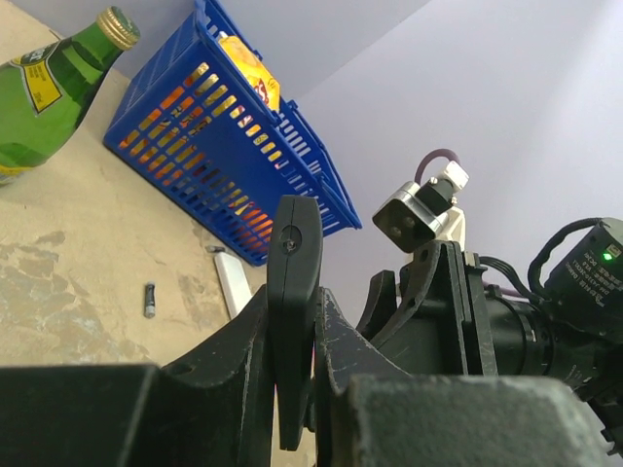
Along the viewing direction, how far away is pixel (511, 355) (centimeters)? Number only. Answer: 22.3
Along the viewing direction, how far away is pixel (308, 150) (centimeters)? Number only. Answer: 82.8
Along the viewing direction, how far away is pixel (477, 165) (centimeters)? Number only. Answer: 77.5
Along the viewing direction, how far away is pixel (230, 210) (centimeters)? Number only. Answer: 59.8
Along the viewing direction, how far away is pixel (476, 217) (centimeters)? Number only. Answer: 76.0
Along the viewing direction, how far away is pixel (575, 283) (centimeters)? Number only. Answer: 22.2
